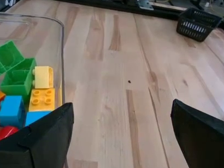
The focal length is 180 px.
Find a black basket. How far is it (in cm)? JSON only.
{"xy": [197, 22], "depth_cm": 51.6}
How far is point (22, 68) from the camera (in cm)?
25.5
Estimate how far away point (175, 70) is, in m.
0.397
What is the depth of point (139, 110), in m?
0.289
